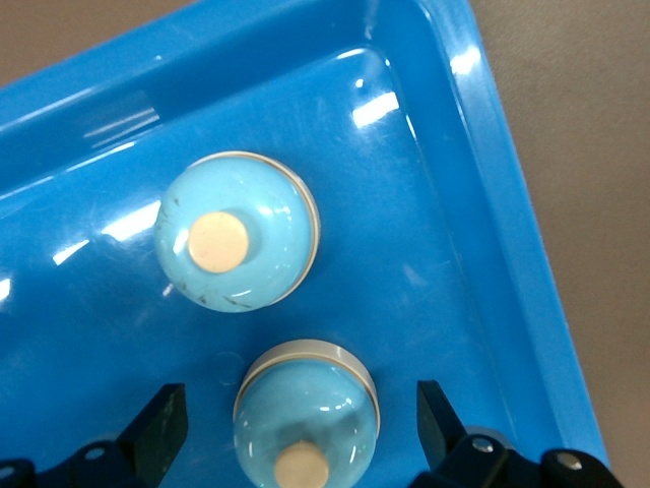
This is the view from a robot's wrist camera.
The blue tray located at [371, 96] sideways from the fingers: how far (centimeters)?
Just about 2.9 cm to the right.
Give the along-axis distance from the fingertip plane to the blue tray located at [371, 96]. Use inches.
That'd be 0.4 in.
